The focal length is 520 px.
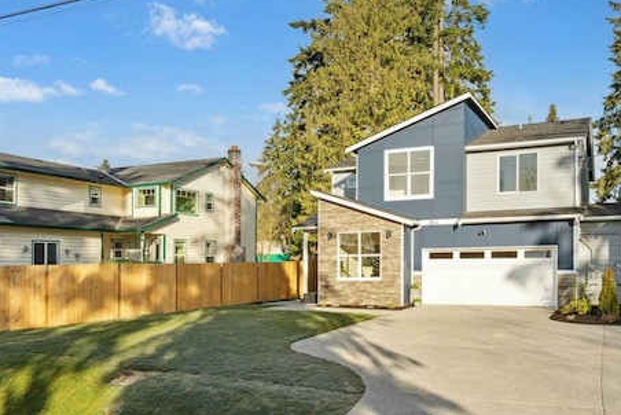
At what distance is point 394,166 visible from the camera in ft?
62.3

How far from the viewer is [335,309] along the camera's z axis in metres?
16.7

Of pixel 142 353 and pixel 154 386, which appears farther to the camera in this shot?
pixel 142 353

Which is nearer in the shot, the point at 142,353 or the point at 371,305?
the point at 142,353

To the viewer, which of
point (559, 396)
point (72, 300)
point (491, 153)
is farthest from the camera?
point (491, 153)

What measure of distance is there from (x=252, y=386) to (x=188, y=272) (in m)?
11.0

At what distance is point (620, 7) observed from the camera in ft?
95.5

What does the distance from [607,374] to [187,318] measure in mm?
10547

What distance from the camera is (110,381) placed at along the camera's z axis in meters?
8.54

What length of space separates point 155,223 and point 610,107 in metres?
26.0

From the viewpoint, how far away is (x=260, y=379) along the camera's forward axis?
773 cm

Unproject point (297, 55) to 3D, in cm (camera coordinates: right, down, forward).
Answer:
(-80, -1011, 3518)

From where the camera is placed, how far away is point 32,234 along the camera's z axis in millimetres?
22769

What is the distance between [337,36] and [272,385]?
2649cm

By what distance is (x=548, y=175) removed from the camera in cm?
1679

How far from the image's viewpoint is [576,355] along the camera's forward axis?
8547mm

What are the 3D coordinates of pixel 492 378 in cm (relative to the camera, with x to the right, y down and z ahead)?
(265, 249, 729)

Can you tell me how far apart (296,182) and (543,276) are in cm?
2016

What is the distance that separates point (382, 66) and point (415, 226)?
50.5ft

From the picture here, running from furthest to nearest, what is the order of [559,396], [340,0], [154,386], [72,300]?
[340,0] > [72,300] > [154,386] > [559,396]

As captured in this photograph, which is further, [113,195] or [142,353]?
[113,195]

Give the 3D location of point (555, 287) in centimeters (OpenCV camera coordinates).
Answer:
(781, 256, 1585)

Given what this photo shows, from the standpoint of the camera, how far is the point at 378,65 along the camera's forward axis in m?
29.5
